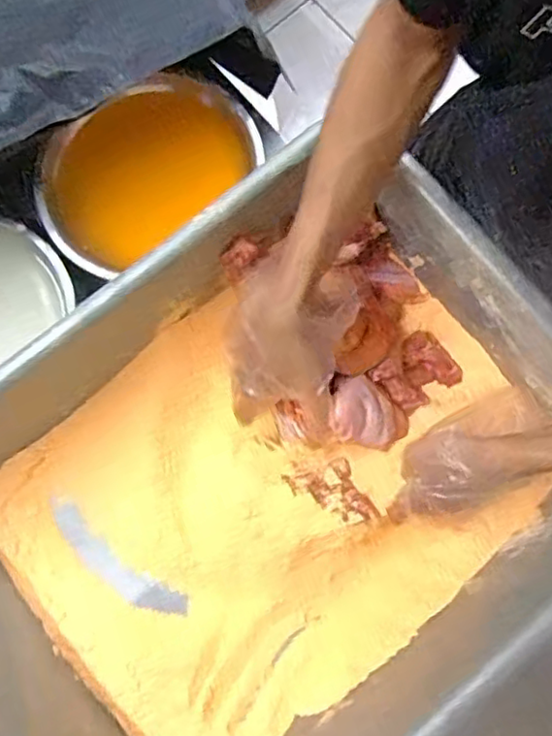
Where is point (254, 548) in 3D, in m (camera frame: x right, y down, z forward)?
(-0.018, 0.170, 0.623)

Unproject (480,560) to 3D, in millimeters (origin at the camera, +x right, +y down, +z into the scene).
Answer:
(197, 182, 611)

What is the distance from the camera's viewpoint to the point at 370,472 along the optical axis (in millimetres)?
615

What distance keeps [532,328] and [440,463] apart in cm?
14.1

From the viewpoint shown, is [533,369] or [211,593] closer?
[533,369]

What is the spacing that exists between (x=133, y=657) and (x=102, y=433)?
0.716 feet

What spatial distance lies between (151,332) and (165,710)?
14.35 inches

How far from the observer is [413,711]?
50.5 cm

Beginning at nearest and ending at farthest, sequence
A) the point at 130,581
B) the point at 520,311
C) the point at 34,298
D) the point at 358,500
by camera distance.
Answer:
the point at 520,311
the point at 358,500
the point at 130,581
the point at 34,298

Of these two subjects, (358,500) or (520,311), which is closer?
(520,311)

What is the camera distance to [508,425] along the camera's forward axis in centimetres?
57.7

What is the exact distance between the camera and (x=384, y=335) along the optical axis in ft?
1.949

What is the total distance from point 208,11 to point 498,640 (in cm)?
127.7

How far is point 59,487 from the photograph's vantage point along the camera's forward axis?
67.5 centimetres

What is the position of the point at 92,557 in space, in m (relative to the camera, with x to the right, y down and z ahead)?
(-0.183, 0.190, 0.671)

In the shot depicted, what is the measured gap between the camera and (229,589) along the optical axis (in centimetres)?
65.1

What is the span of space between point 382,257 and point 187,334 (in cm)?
22.0

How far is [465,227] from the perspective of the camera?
524 mm

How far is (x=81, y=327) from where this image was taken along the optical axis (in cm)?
54.6

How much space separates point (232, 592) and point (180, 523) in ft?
0.279

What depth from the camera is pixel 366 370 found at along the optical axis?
1.926ft

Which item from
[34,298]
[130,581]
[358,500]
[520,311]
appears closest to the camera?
[520,311]

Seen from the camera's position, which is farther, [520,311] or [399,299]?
[399,299]
